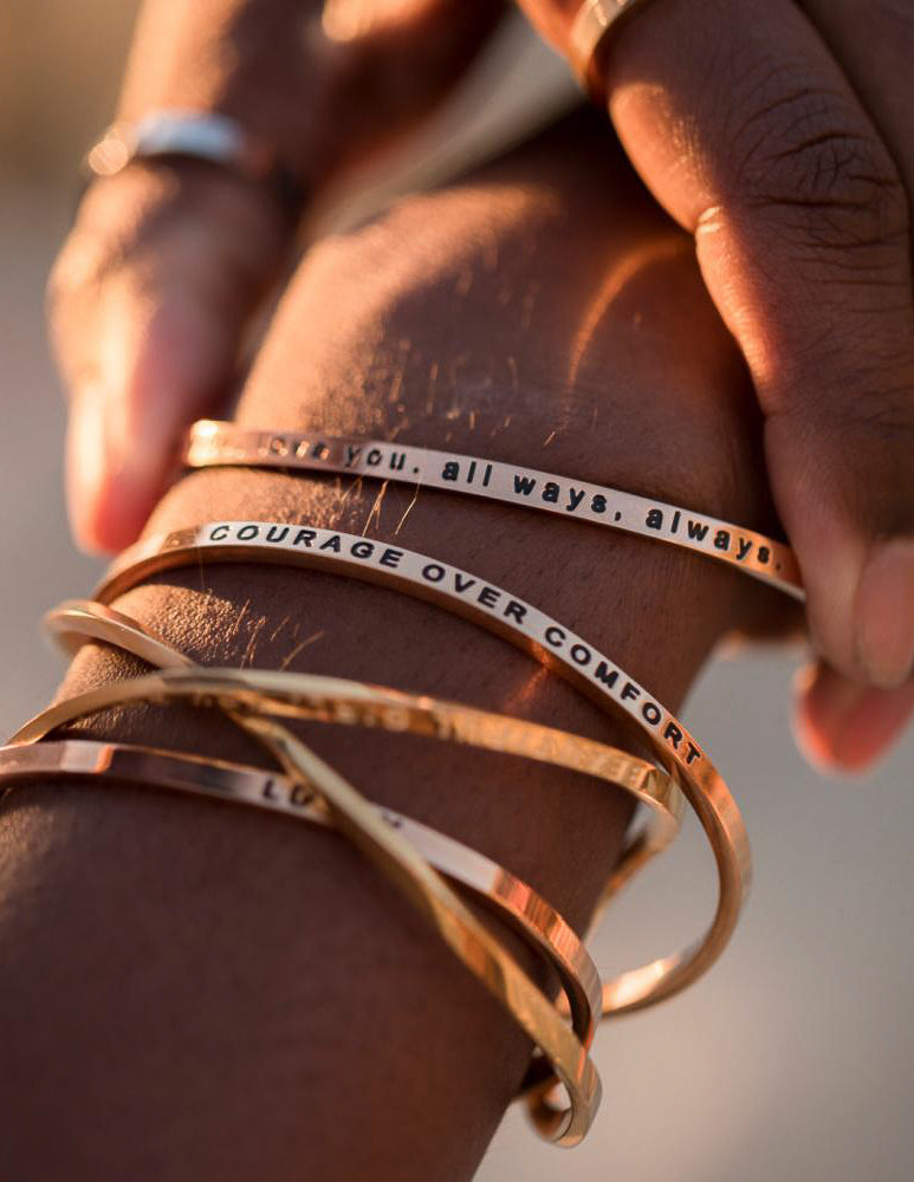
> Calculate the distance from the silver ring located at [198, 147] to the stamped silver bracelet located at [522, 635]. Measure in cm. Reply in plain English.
It comes to 11.3 cm.
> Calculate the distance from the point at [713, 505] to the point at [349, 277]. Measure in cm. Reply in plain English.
It comes to 4.0 cm.
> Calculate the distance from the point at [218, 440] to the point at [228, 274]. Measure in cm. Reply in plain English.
It comes to 7.1 cm.
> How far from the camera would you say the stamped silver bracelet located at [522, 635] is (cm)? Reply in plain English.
Roughly 14.9 cm from the viewpoint.
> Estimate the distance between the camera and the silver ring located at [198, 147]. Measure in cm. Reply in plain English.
Maybe 23.8 cm.
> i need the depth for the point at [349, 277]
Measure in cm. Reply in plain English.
17.5 cm.
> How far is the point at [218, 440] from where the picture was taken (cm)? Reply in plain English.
That's 16.3 cm.
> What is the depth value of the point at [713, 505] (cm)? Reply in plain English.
Close to 16.1 cm.
